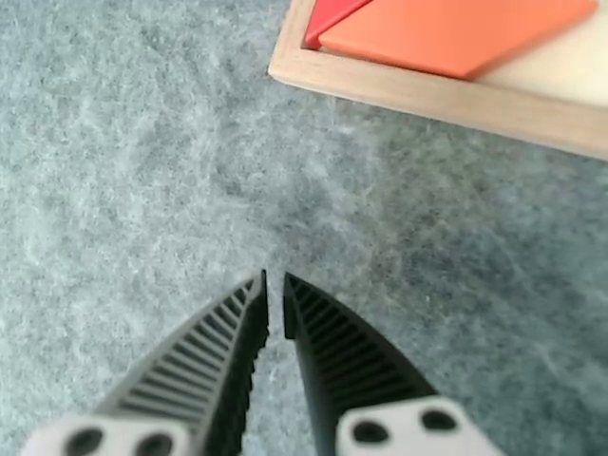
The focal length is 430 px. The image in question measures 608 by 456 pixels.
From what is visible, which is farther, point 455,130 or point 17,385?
point 17,385

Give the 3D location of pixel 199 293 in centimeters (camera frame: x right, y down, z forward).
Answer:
(-4.0, 2.2, 16.4)

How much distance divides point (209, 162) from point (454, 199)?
91 mm

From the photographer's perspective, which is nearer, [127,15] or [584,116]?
[584,116]

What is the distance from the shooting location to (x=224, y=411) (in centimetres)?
8.1

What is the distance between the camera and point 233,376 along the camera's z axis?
0.294ft

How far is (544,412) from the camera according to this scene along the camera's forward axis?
4.54 inches

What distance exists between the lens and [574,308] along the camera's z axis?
11.4 centimetres

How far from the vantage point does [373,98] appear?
0.13 metres

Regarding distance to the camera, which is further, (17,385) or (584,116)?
(17,385)

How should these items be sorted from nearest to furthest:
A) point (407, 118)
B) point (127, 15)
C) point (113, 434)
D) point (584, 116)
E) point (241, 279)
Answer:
1. point (113, 434)
2. point (584, 116)
3. point (407, 118)
4. point (241, 279)
5. point (127, 15)

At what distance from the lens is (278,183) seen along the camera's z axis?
152 millimetres

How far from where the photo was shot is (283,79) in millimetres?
148

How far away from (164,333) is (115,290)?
0.105 feet

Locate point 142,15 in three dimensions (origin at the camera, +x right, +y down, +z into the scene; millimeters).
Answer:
(-68, -93, 182)

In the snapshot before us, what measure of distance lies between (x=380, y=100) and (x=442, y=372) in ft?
0.27

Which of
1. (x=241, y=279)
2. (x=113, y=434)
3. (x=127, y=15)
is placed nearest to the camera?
(x=113, y=434)

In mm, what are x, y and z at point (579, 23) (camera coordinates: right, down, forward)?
(74, -56, 114)

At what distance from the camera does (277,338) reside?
0.15 metres

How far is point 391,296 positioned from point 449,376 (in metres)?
0.03

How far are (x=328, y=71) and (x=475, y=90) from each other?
4.5 centimetres

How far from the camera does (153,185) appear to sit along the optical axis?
17.6 centimetres

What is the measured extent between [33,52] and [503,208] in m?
0.22
